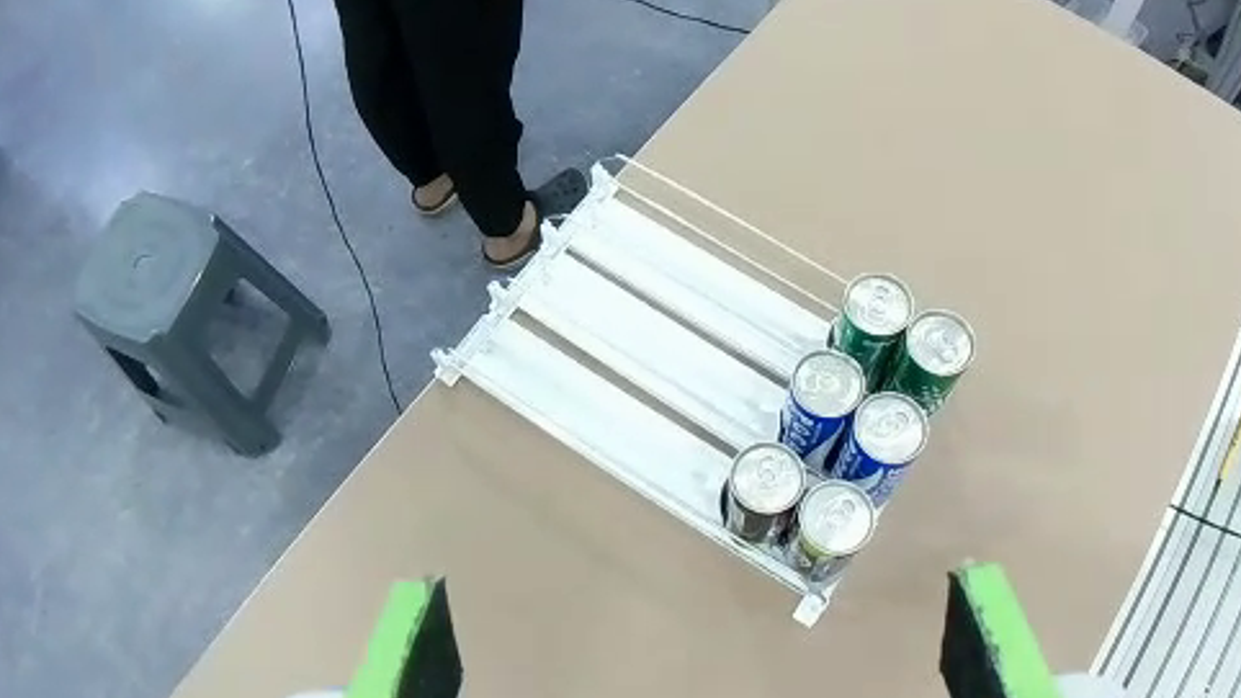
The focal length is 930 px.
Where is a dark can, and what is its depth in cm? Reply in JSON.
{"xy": [768, 475], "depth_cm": 62.1}
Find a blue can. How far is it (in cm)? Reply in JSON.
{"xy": [827, 385], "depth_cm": 63.1}
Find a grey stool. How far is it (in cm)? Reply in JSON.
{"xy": [163, 269], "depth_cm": 136.2}
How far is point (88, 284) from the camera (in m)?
1.347
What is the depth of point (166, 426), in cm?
170.5
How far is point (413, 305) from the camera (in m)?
1.826
